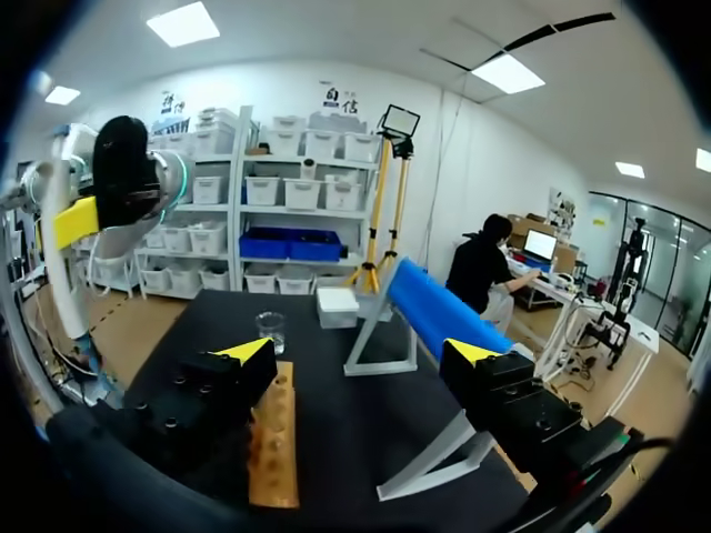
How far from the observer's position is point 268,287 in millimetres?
1965

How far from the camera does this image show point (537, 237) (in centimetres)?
171.0

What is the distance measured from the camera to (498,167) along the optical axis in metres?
2.634

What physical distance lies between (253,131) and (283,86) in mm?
623

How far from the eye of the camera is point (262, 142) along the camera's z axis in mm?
1992

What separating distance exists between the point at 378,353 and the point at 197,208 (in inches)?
74.18

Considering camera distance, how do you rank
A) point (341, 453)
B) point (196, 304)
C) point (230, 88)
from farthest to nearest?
1. point (230, 88)
2. point (196, 304)
3. point (341, 453)

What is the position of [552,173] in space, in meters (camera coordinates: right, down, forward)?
(3.392, -1.507, 2.882)

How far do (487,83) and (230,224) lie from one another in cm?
299.4

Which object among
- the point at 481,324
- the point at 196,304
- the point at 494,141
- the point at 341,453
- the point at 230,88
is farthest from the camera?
the point at 494,141

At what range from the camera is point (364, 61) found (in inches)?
72.68

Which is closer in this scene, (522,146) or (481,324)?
(481,324)

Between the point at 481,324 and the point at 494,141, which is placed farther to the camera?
the point at 494,141

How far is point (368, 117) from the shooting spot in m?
2.153

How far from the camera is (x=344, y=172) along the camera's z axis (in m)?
2.108

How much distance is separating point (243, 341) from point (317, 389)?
0.234 meters

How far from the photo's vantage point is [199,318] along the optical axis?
0.547 meters

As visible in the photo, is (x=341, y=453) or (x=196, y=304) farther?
(x=196, y=304)

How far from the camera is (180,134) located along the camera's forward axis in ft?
4.539

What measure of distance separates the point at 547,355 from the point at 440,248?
1.818m

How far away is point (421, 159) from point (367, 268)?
1433 millimetres

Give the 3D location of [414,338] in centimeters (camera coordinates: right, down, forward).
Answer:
(11.3, 16.4, 45.9)

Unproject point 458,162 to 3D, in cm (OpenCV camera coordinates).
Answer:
(118.9, -117.3, 250.3)
